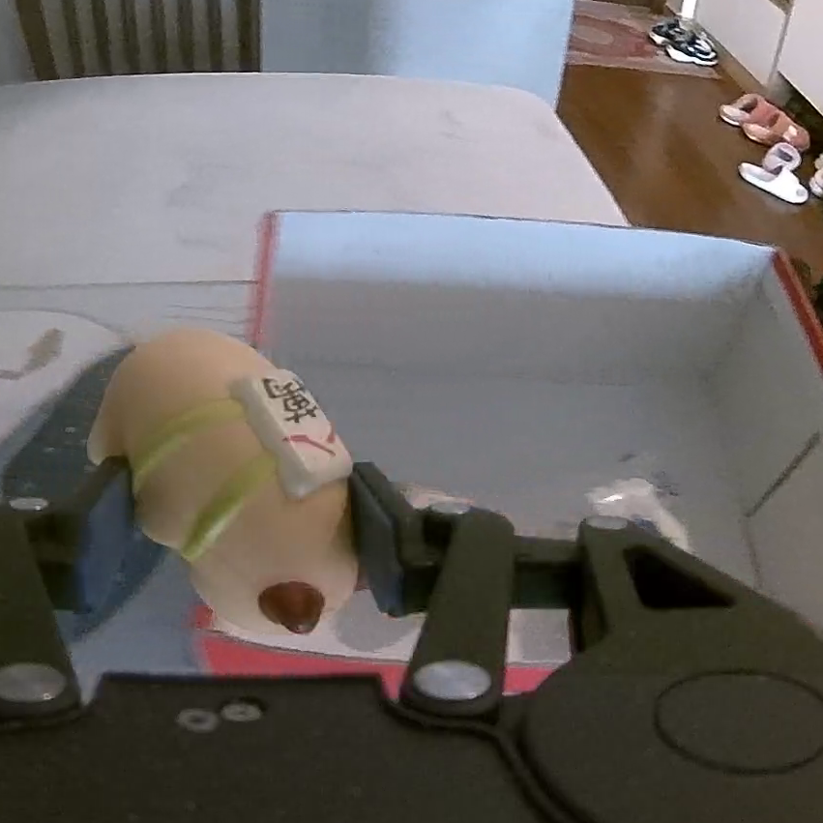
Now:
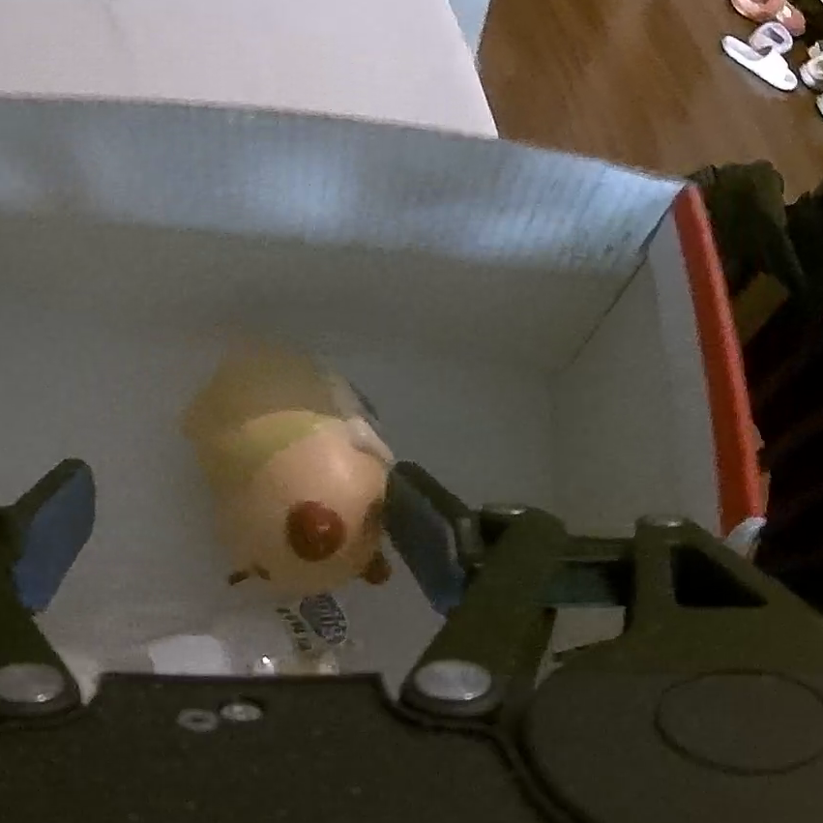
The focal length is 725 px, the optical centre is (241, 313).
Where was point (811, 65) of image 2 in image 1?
[819, 176]
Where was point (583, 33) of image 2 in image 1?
[619, 177]
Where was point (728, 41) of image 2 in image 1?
[744, 167]
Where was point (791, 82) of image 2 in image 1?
[802, 196]
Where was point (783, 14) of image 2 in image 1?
[789, 134]
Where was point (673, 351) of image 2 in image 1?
[786, 329]
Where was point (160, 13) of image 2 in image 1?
[412, 178]
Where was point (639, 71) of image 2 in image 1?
[671, 205]
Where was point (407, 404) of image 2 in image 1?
[642, 400]
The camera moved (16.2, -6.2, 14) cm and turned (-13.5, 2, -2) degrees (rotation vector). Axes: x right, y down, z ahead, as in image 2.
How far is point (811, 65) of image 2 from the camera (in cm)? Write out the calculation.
Same point in image 1: (819, 176)
Lens distortion: too large to triangulate
Estimated depth ≈ 142.8 cm
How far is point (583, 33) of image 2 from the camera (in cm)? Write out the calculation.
Same point in image 1: (619, 177)
Lens distortion: too large to triangulate
Estimated depth ≈ 152.5 cm
